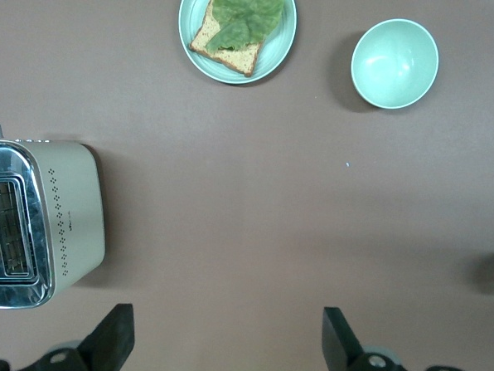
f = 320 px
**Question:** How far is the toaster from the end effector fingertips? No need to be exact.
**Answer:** 0.40 m

